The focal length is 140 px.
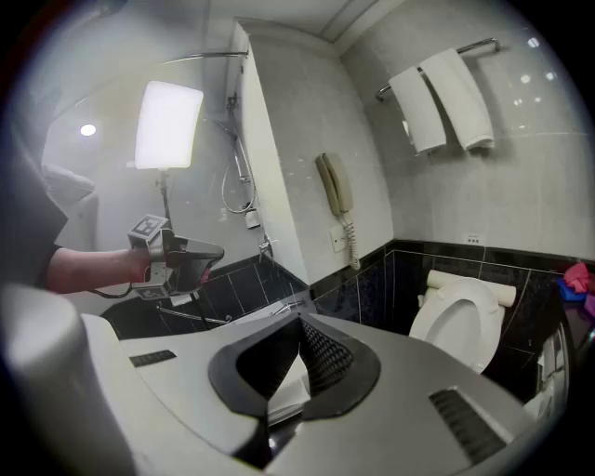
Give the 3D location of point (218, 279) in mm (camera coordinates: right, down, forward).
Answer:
(-639, 310, 997)

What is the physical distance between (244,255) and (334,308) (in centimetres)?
77.4

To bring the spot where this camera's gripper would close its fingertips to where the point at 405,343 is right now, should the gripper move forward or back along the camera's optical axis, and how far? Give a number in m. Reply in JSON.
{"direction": "back", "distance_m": 0.053}

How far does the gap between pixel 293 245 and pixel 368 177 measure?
0.470 metres

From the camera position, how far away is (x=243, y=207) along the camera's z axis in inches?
33.01

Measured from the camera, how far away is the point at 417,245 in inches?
23.05

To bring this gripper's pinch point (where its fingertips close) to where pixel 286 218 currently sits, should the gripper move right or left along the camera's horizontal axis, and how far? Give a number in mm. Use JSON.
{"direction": "left", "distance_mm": 34}

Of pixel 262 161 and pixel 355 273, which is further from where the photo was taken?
pixel 355 273

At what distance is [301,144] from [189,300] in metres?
1.260

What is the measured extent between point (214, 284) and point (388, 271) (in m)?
1.223

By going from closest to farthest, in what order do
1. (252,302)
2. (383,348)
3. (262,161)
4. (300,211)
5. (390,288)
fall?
(383,348)
(300,211)
(262,161)
(390,288)
(252,302)

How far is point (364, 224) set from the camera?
1.904ft

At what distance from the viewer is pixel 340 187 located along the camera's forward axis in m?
0.431

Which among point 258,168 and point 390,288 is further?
point 390,288

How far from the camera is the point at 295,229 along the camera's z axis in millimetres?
440

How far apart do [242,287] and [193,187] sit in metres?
0.834

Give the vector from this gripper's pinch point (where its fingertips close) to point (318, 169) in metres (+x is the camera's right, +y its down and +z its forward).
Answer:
(0.075, -0.299, 0.348)

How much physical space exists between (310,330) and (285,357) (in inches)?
1.09

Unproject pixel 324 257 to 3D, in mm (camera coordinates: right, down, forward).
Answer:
(94, 61, 495)

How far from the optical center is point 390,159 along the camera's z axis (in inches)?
22.59

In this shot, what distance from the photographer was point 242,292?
1.088m

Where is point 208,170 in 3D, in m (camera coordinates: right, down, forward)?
(-0.570, -0.441, 0.744)

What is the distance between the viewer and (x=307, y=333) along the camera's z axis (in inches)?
3.70

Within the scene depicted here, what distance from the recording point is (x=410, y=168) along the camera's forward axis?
506mm

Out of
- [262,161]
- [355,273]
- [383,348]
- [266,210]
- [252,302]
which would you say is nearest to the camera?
[383,348]

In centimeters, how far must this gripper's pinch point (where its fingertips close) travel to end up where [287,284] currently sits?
68.0

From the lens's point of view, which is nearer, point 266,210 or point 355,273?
point 355,273
